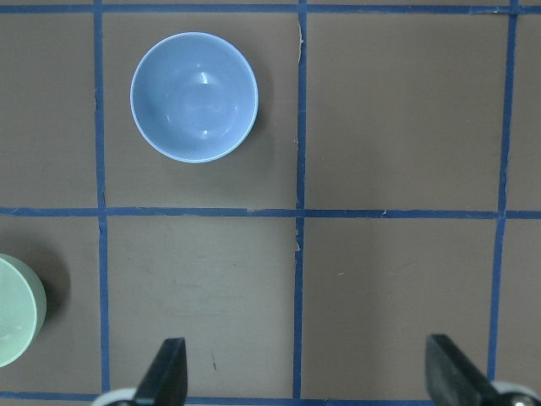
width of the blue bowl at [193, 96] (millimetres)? 134 millimetres, roughly.
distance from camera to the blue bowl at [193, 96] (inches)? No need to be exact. It's about 18 inches away.
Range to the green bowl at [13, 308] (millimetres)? The depth is 479 millimetres.
